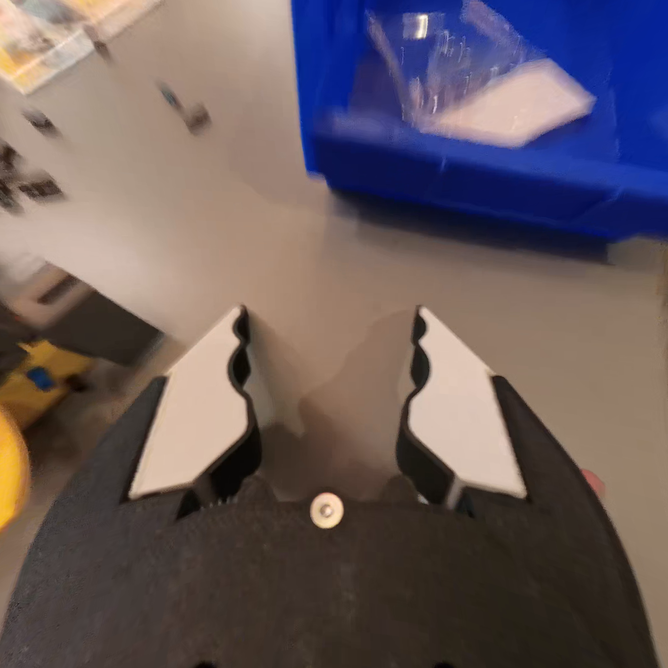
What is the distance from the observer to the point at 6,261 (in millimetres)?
154

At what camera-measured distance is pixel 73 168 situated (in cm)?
17.1

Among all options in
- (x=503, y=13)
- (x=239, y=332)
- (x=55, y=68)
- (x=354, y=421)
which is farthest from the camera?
(x=503, y=13)

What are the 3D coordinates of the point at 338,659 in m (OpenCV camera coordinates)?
(0.001, 0.043, 0.037)

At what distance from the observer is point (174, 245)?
16.1 cm

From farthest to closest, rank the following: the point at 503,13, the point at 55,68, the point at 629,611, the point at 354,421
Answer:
the point at 503,13
the point at 55,68
the point at 354,421
the point at 629,611

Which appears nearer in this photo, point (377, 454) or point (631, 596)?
point (631, 596)

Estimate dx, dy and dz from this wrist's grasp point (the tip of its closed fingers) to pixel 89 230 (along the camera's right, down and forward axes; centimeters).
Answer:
(-14.0, -4.5, 0.8)

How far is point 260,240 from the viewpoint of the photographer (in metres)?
0.165

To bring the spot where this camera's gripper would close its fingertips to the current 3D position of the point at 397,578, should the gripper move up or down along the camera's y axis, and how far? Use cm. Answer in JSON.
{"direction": "down", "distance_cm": 5.3}

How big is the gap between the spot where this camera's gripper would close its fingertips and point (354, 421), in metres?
0.060

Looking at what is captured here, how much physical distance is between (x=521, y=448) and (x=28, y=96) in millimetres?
326

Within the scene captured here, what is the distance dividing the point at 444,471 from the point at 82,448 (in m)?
0.160

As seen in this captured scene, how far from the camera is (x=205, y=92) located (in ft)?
0.625

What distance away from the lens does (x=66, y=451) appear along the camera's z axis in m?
0.131

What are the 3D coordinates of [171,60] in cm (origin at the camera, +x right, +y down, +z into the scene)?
(-11.4, -19.1, 19.6)

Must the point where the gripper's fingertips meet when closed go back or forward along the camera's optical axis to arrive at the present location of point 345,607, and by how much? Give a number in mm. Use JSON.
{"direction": "back", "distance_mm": 111}

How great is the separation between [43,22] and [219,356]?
30.0cm

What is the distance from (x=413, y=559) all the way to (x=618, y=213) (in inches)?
6.93

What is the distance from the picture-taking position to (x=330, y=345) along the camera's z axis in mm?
151

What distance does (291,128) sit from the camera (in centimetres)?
18.6

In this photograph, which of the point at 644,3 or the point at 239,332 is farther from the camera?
the point at 644,3

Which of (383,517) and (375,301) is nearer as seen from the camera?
(383,517)

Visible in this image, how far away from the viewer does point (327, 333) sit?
153 mm

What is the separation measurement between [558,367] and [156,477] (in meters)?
0.185

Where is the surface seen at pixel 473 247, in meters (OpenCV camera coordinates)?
(0.085, -0.053, 0.170)

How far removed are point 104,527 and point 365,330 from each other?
12.4cm
